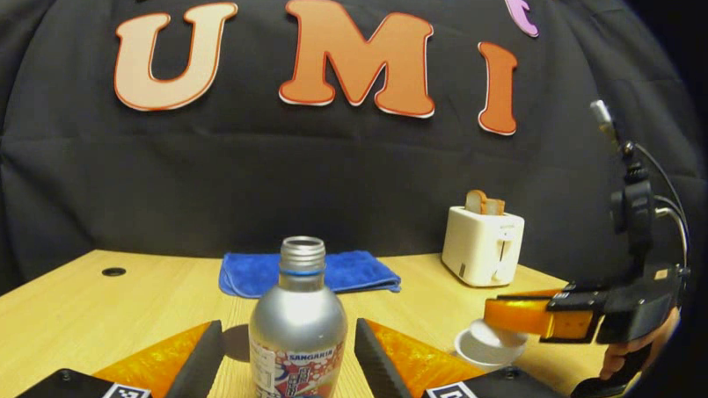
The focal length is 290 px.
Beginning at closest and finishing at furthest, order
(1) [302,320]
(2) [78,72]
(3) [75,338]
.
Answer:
(1) [302,320]
(3) [75,338]
(2) [78,72]

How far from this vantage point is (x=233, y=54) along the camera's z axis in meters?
0.50

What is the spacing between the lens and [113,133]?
1.501ft

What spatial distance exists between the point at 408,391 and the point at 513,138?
0.87 m

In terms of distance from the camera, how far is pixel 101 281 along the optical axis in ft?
1.15

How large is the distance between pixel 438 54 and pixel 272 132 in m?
0.49

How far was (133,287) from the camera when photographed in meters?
0.37

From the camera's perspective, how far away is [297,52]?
53.3 cm

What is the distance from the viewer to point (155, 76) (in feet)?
1.52

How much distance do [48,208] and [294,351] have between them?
80.0cm

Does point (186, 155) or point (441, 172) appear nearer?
point (186, 155)

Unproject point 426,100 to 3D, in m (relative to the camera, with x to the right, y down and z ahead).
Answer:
(0.190, -0.269, 0.641)

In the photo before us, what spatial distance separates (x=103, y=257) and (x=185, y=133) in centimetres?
40.3

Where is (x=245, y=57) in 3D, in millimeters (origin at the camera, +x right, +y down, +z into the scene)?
(-216, -357, 510)

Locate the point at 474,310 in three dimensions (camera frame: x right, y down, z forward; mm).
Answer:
(222, 212, 426)

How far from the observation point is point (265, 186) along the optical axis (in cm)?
58.4

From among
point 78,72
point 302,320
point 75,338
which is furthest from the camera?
point 78,72

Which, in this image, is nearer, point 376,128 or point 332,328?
point 332,328

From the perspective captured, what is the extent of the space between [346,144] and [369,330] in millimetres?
522

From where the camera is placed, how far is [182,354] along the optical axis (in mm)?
93

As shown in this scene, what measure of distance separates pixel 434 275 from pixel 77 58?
3.603 feet

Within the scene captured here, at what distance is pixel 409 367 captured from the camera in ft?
0.34

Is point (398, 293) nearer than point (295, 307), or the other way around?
point (295, 307)
